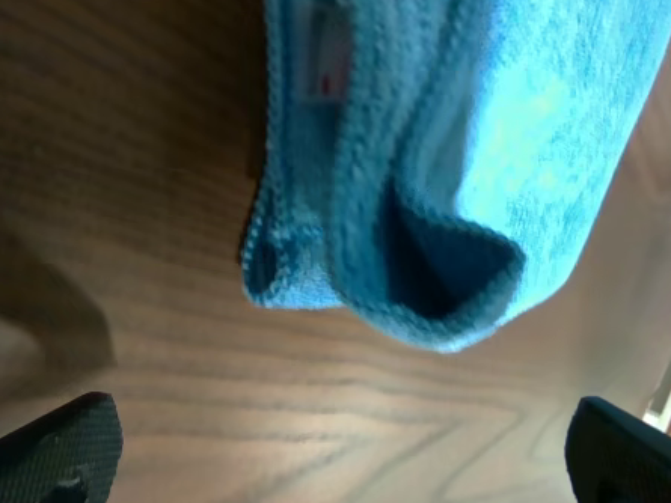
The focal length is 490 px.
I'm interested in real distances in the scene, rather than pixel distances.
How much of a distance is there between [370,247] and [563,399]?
14.93 inches

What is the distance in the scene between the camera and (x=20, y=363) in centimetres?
9.5

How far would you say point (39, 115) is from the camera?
84 millimetres

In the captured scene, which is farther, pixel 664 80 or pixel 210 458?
pixel 664 80

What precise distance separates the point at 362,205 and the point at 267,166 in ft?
0.096

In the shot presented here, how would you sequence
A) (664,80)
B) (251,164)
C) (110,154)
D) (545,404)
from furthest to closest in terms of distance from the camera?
1. (545,404)
2. (664,80)
3. (251,164)
4. (110,154)

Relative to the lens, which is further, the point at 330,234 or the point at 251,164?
the point at 251,164

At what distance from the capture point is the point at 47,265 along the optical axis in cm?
9.3

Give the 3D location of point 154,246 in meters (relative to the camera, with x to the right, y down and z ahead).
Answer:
(-0.039, -0.001, 0.107)

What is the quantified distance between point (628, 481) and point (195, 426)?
0.331 feet

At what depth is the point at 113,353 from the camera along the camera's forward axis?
108 millimetres

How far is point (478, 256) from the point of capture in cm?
10.1

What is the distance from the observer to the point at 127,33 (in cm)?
8.9

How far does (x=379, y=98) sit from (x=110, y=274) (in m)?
0.065

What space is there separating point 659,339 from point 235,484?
0.737 m

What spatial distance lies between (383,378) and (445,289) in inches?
3.65

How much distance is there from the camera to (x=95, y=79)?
3.46 inches

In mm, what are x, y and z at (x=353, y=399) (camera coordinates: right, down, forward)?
(7, 55, 182)

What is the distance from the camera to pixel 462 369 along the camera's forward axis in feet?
0.791

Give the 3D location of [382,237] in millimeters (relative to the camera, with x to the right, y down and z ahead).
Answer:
(10, -3, 101)

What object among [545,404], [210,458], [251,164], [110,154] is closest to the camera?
[110,154]

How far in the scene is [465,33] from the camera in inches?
3.88

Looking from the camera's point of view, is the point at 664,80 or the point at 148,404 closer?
the point at 148,404
